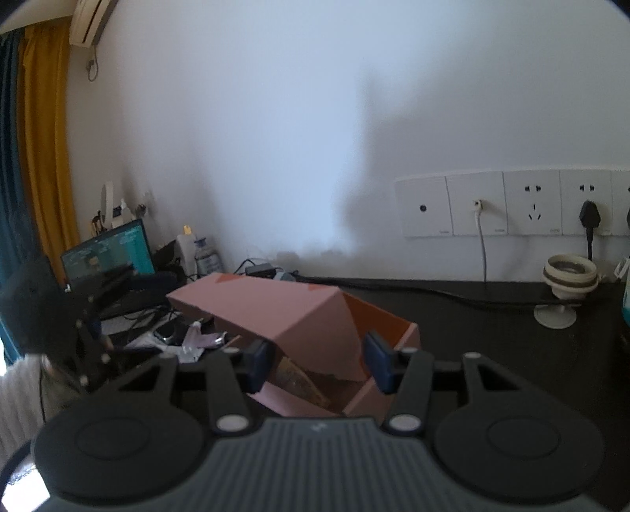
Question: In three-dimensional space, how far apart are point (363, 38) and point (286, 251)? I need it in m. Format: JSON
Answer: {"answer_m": 0.458}

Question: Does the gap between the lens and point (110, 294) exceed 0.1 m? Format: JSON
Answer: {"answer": true}

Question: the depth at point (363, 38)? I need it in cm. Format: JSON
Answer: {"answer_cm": 34.4}

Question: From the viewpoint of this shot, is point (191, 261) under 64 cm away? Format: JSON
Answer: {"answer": false}

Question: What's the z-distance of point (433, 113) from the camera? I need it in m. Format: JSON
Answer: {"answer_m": 0.348}

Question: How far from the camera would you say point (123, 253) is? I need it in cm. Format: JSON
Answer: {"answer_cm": 68.1}

